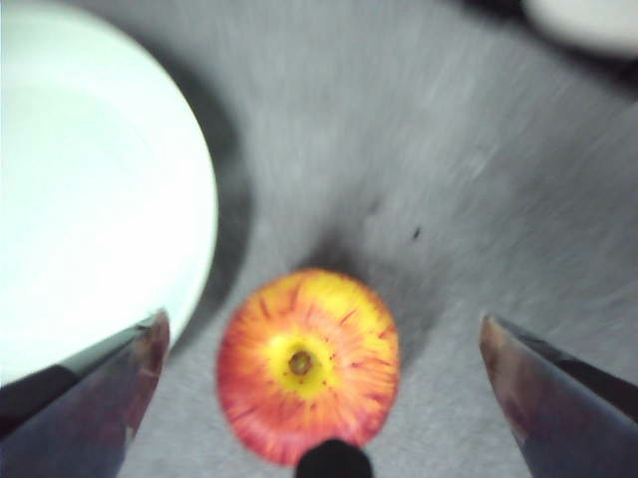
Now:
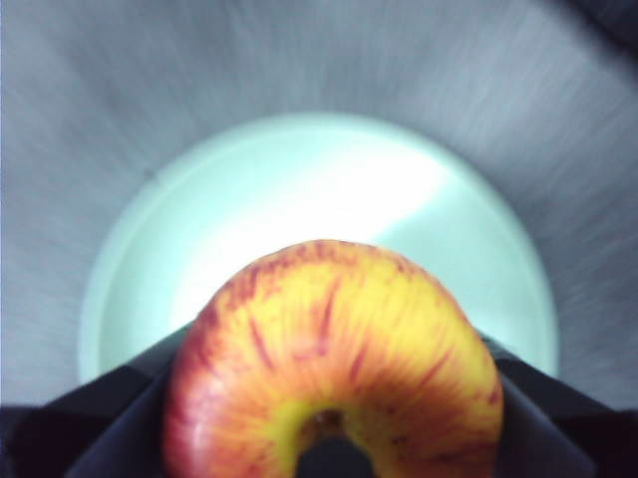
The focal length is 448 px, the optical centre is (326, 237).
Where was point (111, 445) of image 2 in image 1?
on the gripper
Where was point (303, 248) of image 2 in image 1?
moved
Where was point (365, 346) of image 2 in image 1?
moved
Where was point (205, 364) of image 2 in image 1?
moved
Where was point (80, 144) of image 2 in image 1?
out of view
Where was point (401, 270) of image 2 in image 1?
moved
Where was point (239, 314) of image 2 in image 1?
moved
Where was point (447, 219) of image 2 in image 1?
[108, 83]
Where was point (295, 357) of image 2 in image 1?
moved
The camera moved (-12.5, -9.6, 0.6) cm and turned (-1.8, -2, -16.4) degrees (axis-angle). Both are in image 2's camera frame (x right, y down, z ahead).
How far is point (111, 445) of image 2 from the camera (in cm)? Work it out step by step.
Same point in image 1: it moves with the camera, so can't triangulate
Depth by eye: about 7.8 cm
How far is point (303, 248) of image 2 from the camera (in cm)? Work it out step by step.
Same point in image 1: it moved, so can't triangulate
Depth by eye: about 8.9 cm
